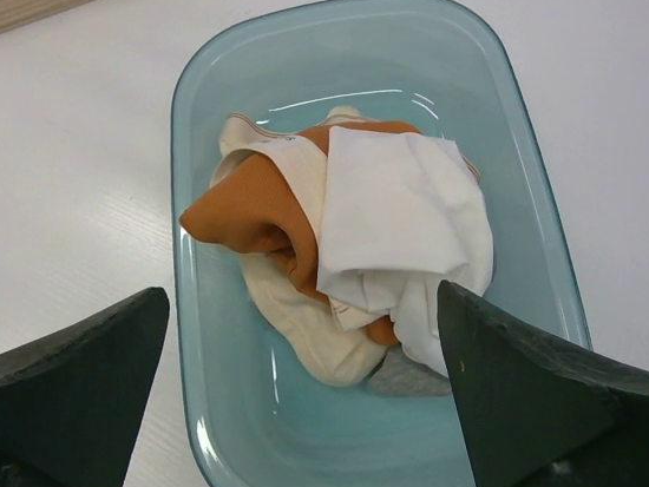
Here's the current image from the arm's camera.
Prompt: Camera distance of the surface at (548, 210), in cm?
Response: The surface at (548, 210) sits about 30.2 cm away.

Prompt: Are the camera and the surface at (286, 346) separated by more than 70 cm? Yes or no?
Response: no

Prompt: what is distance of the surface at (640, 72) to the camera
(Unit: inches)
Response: Maybe 17.2 in.

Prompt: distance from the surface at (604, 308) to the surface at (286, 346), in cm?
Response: roughly 25.9 cm

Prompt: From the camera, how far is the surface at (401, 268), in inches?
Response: Somewhere near 10.0 in.

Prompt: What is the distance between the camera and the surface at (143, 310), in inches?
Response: 5.1 in from the camera.

